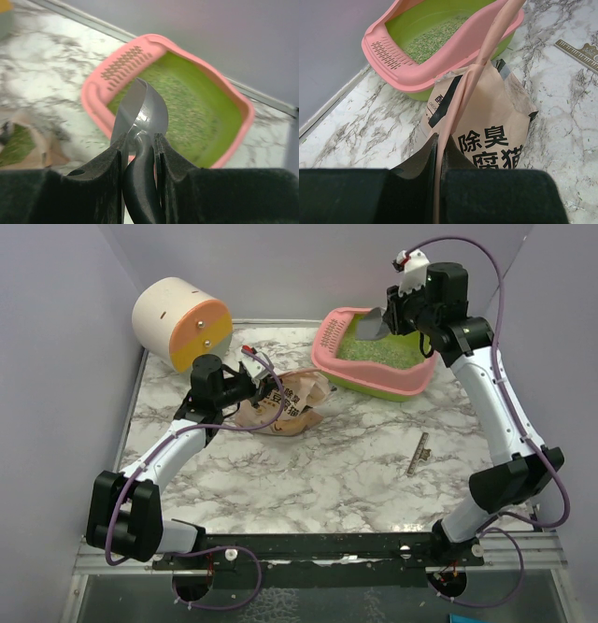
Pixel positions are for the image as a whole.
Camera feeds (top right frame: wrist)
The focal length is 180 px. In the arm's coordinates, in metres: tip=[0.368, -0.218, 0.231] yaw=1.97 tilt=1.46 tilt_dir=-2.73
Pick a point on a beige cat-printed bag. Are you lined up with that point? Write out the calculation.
Beige cat-printed bag: at (486, 126)
Going straight down, the gripper lands at: (465, 189)
Error right in the image ≈ 0.038 m
Error up in the image ≈ 0.019 m
Image right, in the arm's axes = (cos(yaw), sin(yaw)) = (cos(1.97), sin(1.97)) = (-0.389, 0.921)
Image up, in the arm's axes = (-sin(yaw), cos(yaw)) = (-0.921, -0.389)
Move = error right × image right + error up × image up = 0.038 × (-0.389, 0.921) + 0.019 × (-0.921, -0.389) = (-0.032, 0.028) m
New position = tip + move = (0.368, -0.218) + (-0.032, 0.028) = (0.336, -0.190) m
Distance to move = √((-0.032)² + 0.028²) = 0.043 m
Lined up (within 0.02 m)? 0.043 ≥ 0.02, so no
